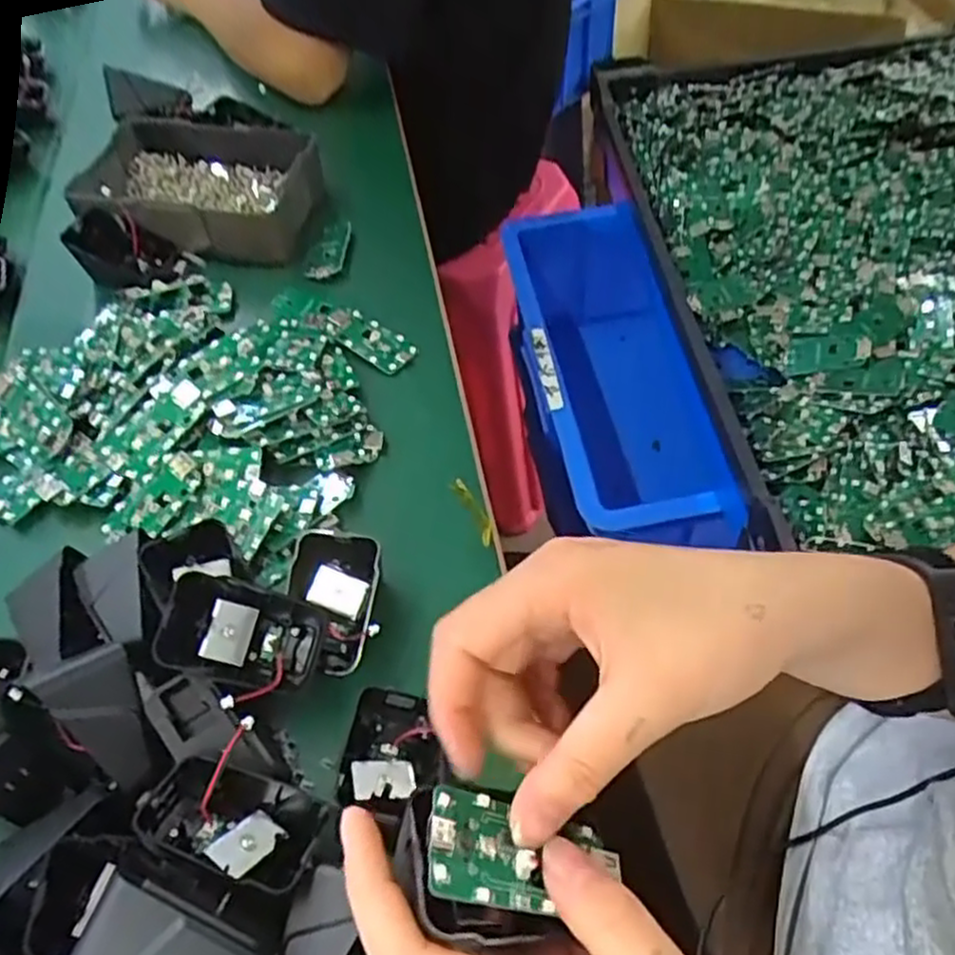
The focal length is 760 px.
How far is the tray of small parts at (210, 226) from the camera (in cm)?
57.7
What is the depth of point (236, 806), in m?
0.295
